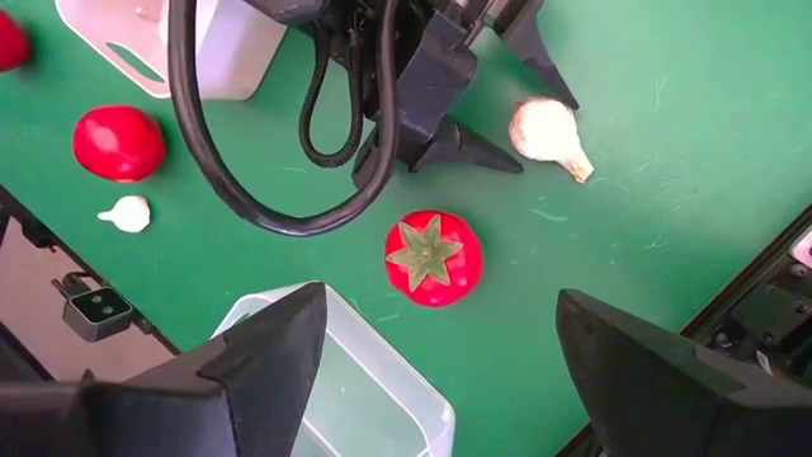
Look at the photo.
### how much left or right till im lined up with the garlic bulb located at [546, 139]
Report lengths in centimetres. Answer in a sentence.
My estimate is 7.6 centimetres to the right.

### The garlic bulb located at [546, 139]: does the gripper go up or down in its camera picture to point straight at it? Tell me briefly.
Up, in the camera frame.

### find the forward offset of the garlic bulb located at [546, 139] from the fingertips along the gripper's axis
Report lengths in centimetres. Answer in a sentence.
I'd say 16.5 centimetres.

